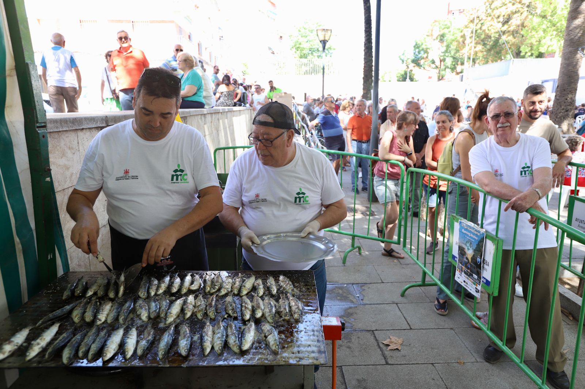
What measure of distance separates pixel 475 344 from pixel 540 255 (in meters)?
1.17

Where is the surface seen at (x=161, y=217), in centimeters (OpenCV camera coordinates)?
(-88, 15, 272)

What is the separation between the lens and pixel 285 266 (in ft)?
9.73

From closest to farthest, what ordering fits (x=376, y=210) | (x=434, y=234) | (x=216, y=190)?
(x=216, y=190) < (x=434, y=234) < (x=376, y=210)

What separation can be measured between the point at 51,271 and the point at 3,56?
133 cm

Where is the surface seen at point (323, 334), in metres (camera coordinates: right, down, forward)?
(0.15, 0.70, 2.01)

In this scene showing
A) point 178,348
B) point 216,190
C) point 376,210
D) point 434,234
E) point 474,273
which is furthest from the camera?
point 376,210

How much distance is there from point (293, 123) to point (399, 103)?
38671 mm

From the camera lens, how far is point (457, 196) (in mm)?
4184

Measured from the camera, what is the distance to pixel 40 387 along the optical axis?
2.00 meters

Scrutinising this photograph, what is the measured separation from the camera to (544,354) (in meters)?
3.12

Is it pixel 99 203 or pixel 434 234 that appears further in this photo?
pixel 434 234

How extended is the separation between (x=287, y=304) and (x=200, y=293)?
553 mm

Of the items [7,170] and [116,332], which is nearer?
[116,332]

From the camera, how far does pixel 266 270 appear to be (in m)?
2.69

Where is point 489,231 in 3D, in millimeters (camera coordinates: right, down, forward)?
(1733, 321, 3549)

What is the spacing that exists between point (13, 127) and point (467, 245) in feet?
11.6

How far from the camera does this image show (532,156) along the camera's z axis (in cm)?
343

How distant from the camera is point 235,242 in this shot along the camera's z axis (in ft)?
12.7

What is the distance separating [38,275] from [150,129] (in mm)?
1178

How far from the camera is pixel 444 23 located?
74.2 metres

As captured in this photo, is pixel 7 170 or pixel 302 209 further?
pixel 302 209

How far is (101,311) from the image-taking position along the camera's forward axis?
2141 mm
